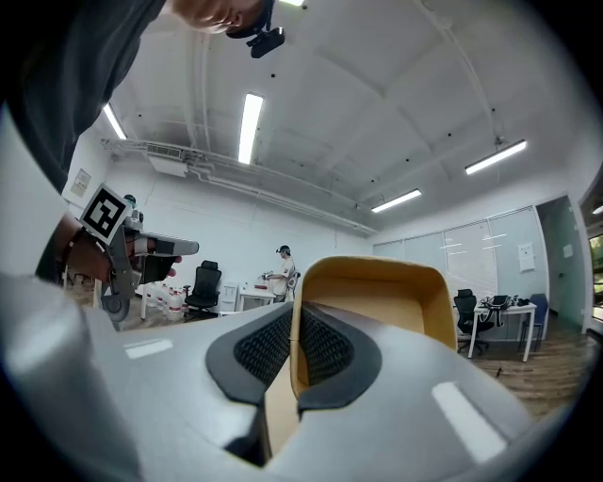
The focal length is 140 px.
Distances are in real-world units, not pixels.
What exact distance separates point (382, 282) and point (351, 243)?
4.799m

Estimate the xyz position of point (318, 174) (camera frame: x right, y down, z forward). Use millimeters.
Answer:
(477, -1758, 3786)

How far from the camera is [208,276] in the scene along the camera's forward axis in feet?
8.488

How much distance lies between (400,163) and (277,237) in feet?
11.976

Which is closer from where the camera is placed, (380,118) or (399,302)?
(399,302)

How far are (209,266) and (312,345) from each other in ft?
10.944

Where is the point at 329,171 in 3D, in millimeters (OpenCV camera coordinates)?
(746, -1786, 3643)

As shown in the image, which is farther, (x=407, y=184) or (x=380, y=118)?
(x=407, y=184)

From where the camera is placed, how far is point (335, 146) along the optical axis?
282.4 centimetres

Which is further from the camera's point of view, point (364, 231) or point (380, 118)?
point (364, 231)

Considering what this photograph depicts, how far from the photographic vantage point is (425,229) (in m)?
3.210

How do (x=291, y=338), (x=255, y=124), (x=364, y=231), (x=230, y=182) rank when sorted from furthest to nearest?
(x=364, y=231) → (x=230, y=182) → (x=255, y=124) → (x=291, y=338)

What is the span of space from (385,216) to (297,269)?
3.545 metres

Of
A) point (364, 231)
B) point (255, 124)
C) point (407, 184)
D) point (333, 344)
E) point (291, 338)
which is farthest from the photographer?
point (364, 231)

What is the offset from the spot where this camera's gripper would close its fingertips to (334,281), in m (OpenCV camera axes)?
(0.041, -0.005, 0.040)

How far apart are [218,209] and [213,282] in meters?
1.722

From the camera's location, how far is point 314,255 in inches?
156.42

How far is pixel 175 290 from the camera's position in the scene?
2.188 meters

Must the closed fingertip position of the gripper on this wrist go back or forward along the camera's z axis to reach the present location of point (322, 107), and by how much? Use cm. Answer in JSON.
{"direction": "forward", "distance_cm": 190.3}

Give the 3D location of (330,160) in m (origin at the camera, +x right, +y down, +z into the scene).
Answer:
(0.702, -1.903, 3.243)

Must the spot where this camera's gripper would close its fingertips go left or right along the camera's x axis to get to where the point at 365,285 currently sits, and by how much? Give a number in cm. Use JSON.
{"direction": "right", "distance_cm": 7.9}

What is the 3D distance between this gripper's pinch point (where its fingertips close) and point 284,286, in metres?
2.682

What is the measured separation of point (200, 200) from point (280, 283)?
2.735 m

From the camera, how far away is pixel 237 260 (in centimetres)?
309.8

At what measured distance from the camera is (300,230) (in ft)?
12.935

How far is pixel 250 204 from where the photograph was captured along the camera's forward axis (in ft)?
11.474

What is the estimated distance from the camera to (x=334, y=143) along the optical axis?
2761 mm
